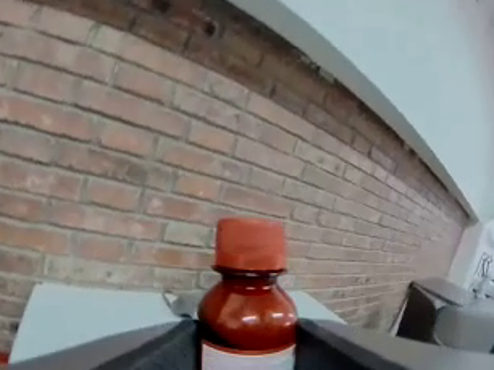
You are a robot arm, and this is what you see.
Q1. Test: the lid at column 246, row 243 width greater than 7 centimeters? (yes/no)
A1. no

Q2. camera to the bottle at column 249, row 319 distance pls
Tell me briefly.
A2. About 10.0 centimeters from the camera.

